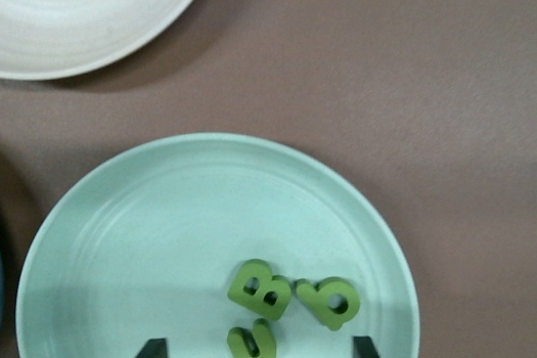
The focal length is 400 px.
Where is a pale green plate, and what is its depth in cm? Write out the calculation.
Position in the image: (162, 224)
Edge pixels: (18, 291), (415, 291)
Apparent span = 415 - 18 = 397 px
Physical span ~ 19.7 cm
Depth = focal length * physical span / apparent span = 400 * 19.7 / 397 = 19.8 cm
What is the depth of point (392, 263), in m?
0.20
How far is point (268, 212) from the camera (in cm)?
21.1
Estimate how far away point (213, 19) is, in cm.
20.2
